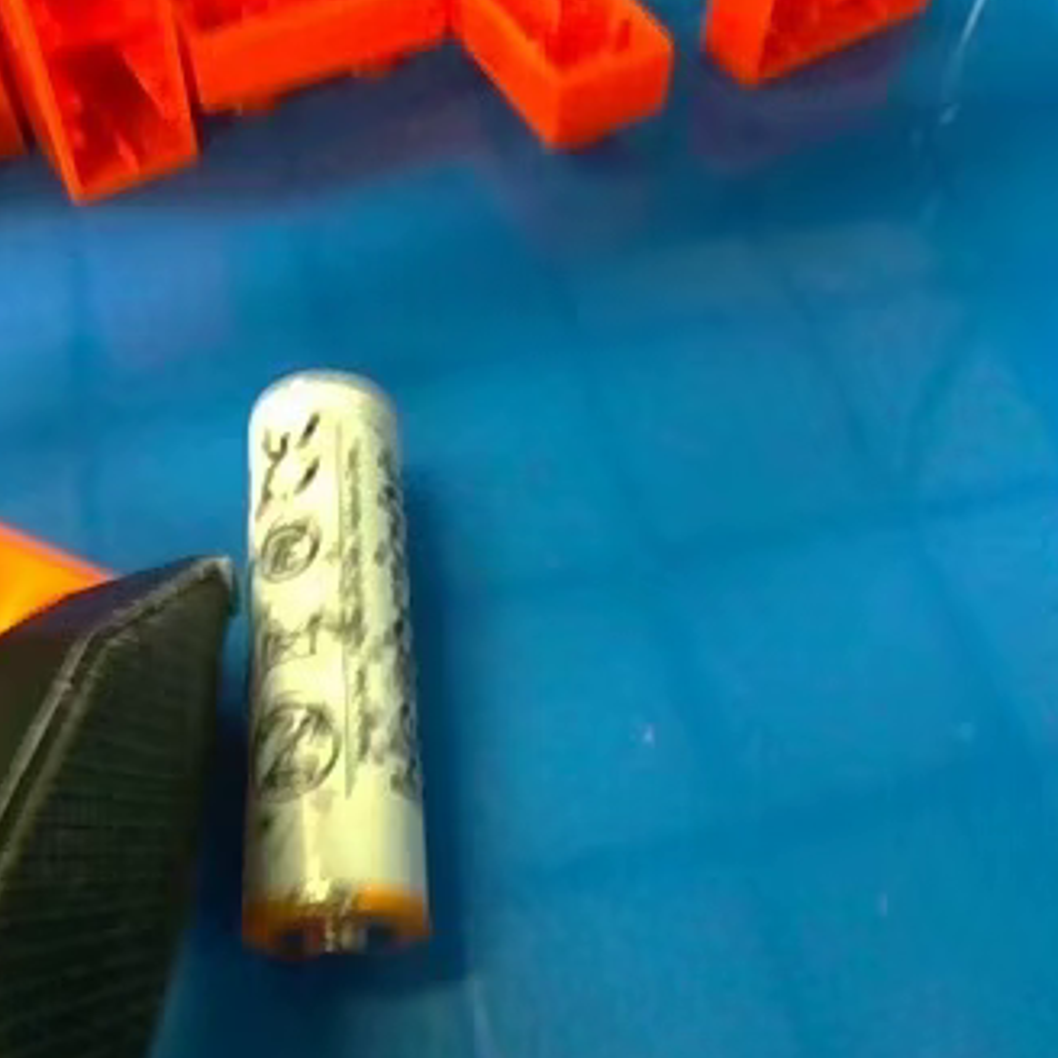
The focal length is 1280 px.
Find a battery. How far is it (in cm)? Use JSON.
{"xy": [333, 804], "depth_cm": 9.4}
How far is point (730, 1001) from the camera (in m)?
0.100
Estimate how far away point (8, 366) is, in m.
0.133
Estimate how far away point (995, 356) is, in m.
0.139
